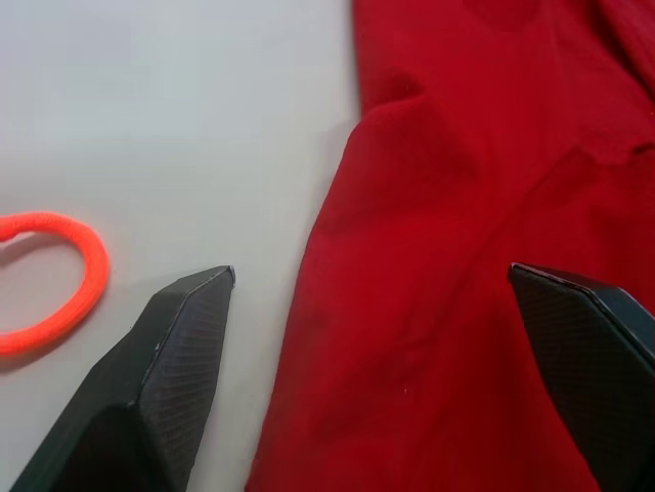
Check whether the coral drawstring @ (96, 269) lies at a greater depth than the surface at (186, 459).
Yep.
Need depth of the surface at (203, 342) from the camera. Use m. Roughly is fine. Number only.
0.08
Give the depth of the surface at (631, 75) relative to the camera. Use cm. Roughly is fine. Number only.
17
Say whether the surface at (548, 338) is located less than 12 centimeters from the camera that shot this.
Yep.
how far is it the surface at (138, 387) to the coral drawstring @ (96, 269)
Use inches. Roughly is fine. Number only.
2
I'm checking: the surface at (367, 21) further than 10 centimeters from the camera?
Yep.
